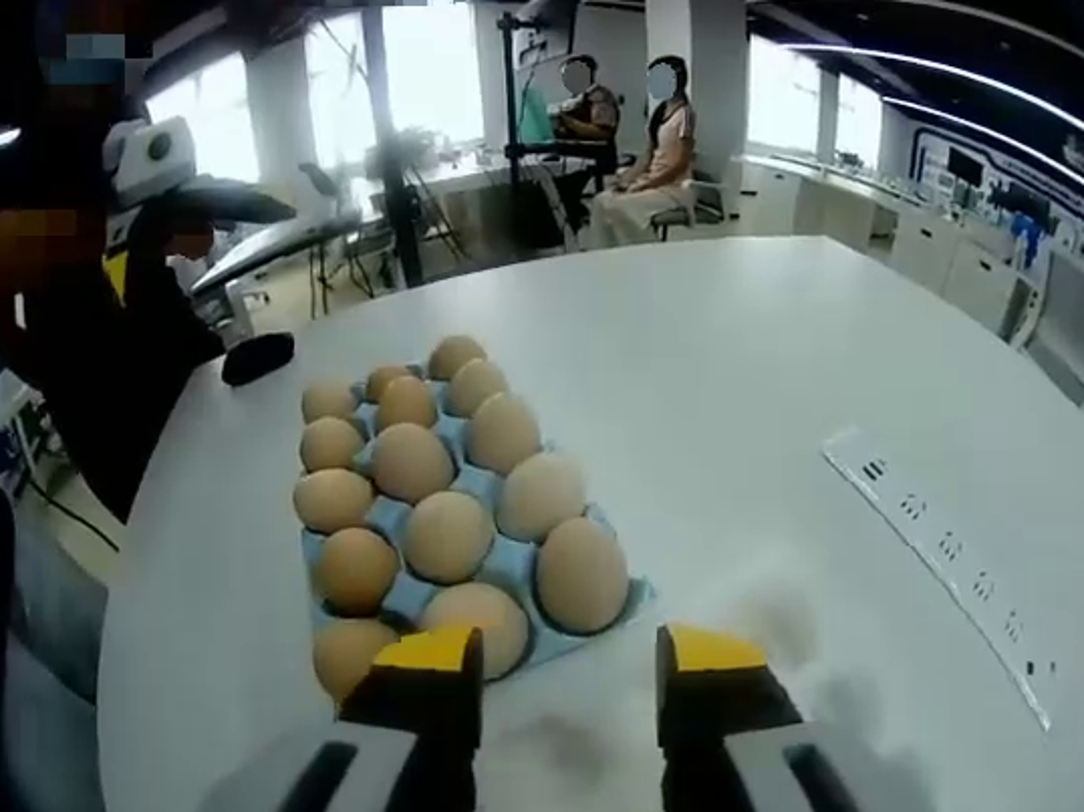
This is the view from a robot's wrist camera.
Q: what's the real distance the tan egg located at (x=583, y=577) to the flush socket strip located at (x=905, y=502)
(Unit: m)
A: Between the tan egg located at (x=583, y=577) and the flush socket strip located at (x=905, y=502), the distance is 0.230 m.
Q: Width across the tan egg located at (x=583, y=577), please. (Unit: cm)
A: A grasp on the tan egg located at (x=583, y=577) requires a jaw opening of about 3.7 cm.
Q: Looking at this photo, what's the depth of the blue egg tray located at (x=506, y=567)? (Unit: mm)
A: The distance between the lens and the blue egg tray located at (x=506, y=567) is 169 mm.
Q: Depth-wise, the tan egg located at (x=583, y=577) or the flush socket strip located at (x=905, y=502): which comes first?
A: Of the two, the tan egg located at (x=583, y=577) and the flush socket strip located at (x=905, y=502), the one nearest the camera is the tan egg.
